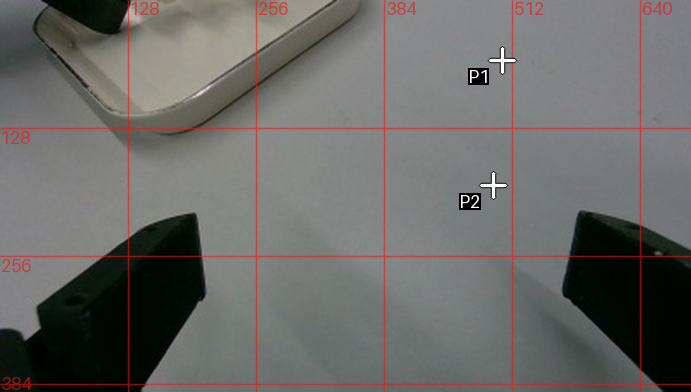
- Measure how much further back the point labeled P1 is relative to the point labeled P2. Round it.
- 4 cm.
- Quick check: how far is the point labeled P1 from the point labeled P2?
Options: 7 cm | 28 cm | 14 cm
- 7 cm
